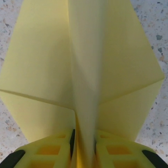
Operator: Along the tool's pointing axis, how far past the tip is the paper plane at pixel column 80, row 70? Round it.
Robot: Approx. 0.02 m
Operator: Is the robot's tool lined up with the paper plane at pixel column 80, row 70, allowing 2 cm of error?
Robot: No
